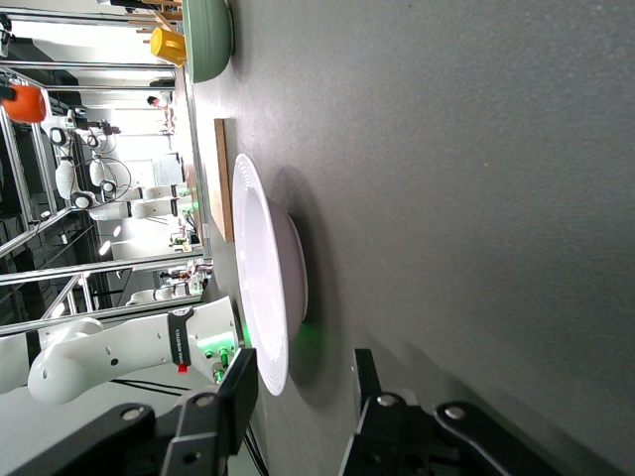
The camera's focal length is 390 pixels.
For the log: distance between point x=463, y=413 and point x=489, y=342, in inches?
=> Looks like 1.2 in.
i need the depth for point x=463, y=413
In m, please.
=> The depth is 0.106 m.
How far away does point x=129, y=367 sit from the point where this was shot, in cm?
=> Maybe 78.4 cm.
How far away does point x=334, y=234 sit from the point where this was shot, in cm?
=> It's 24.7 cm away.
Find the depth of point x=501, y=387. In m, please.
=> I'd estimate 0.125 m.
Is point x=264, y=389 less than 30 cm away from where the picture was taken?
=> No.
